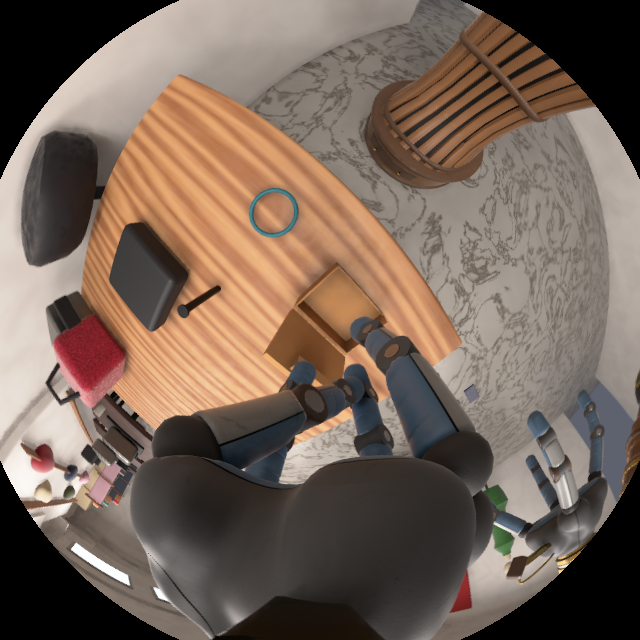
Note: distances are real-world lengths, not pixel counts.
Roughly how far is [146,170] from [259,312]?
55.0 centimetres

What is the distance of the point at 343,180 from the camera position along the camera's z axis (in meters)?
0.959

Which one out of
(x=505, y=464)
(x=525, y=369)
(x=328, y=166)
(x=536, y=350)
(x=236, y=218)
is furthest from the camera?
(x=505, y=464)

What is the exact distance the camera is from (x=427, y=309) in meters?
0.470

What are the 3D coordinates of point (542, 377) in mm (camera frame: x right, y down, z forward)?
(2724, 704, 1463)

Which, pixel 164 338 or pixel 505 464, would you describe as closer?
pixel 164 338

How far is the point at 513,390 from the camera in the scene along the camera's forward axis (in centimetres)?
153.8

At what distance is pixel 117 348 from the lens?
56.5 cm

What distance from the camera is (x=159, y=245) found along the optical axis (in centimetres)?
40.8

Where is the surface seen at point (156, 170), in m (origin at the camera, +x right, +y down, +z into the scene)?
(-0.442, -0.404, 0.342)

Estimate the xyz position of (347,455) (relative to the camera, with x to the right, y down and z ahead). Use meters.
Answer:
(0.306, 1.510, 1.999)

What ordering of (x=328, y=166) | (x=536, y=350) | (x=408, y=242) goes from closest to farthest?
(x=328, y=166) < (x=408, y=242) < (x=536, y=350)

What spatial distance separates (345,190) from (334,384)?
1.292 feet

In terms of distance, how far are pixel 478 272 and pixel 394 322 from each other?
1.113 m

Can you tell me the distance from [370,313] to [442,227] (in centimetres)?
97.0

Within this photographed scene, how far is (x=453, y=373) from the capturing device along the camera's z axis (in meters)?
1.448

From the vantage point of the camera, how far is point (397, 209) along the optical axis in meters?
1.004

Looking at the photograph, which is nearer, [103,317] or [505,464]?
[103,317]

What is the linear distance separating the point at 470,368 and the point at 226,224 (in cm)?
189.4

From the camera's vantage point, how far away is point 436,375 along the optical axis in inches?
2.83

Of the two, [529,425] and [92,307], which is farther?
[92,307]

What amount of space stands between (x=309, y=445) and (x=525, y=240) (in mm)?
2695

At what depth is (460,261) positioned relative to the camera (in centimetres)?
108.7
